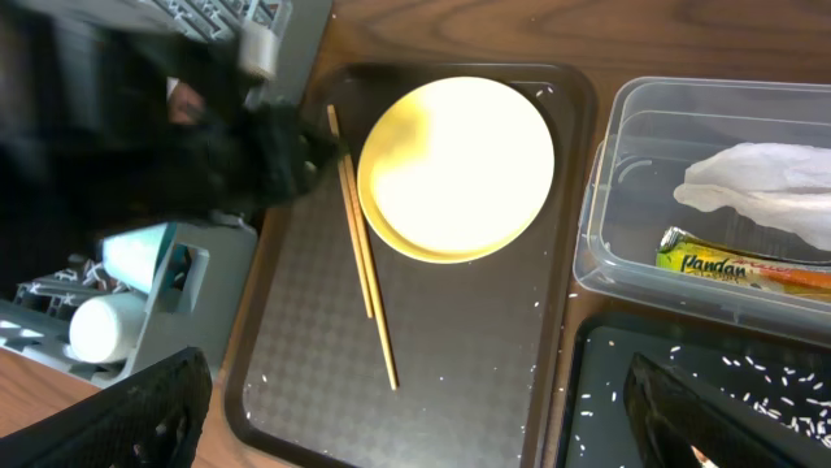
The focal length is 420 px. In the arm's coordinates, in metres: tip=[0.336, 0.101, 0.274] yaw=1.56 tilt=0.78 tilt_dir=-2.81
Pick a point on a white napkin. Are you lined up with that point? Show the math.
White napkin: pixel (766, 180)
Where the gripper would land, going straight down: (516, 368)
Offset right in the picture ≈ 0.186 m
Offset up in the picture ≈ 0.130 m
Picture right, in the arm's axes = (cos(yaw), sin(yaw)) = (cos(1.56), sin(1.56)) = (0.011, 1.000)
Picture up, in the arm's axes = (-sin(yaw), cos(yaw)) = (-1.000, 0.011)
Move = offset right × picture right + offset up × picture up = 0.186 × (0.011, 1.000) + 0.130 × (-1.000, 0.011) = (-0.128, 0.187) m
Goal = tip + move = (0.336, 0.101) + (-0.128, 0.187) = (0.208, 0.288) m
Distance to move = √((-0.128)² + 0.187²) = 0.227 m
Lined up (within 0.02 m)? 0.227 ≥ 0.02, so no
